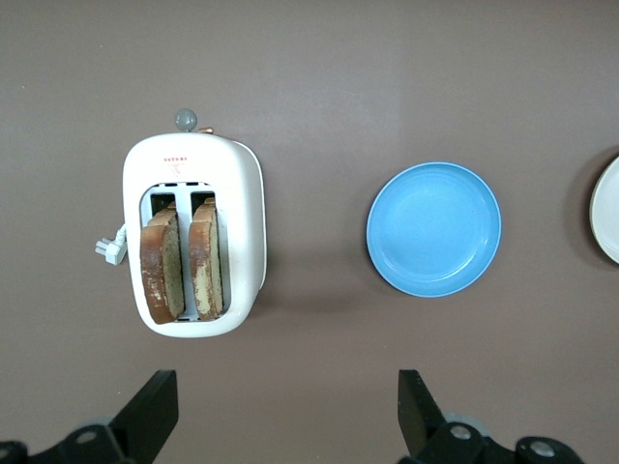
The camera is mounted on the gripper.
sensor-to-blue plate distance = 557 mm.
the tan bread slice near (x=160, y=248) depth estimate = 336 mm.
width of the blue plate in scene = 196 mm.
